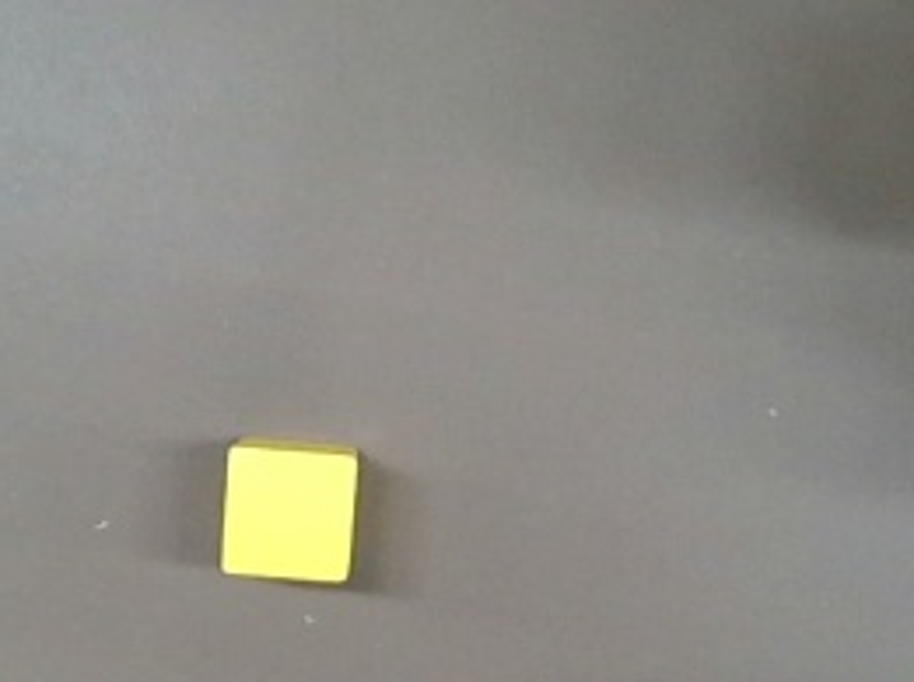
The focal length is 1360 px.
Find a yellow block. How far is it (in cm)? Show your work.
Position in the image: (292, 494)
Edge pixels: (285, 580), (294, 447)
Span in the image = sqrt((294 - 285)^2 + (580 - 447)^2) = 133 px
Physical span: about 5.2 cm
Distance = focal length * physical span / span in the image = 1360 * 5.2 / 133 = 53.2 cm
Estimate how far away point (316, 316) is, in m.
0.561
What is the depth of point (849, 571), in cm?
56.6
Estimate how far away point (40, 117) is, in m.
0.554
